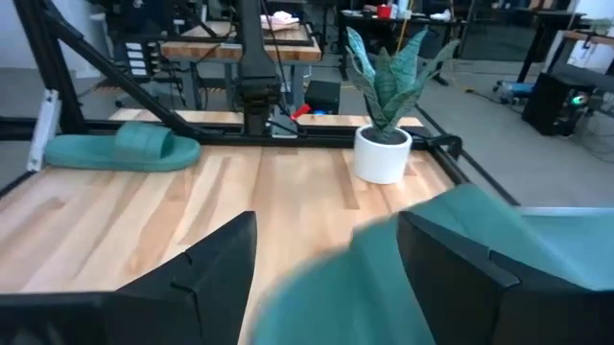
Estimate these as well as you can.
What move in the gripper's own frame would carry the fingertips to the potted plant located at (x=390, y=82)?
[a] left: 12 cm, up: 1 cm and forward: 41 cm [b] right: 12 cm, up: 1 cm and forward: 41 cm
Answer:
b
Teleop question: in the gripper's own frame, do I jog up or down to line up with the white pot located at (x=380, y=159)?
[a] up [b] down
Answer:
b
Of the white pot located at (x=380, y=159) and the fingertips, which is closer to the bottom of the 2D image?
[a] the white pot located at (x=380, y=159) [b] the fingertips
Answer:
b
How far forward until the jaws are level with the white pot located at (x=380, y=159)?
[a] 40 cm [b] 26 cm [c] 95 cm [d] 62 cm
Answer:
a
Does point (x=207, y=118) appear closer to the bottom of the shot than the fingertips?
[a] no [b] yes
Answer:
a
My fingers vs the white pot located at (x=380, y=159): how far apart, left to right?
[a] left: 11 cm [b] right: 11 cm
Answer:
b
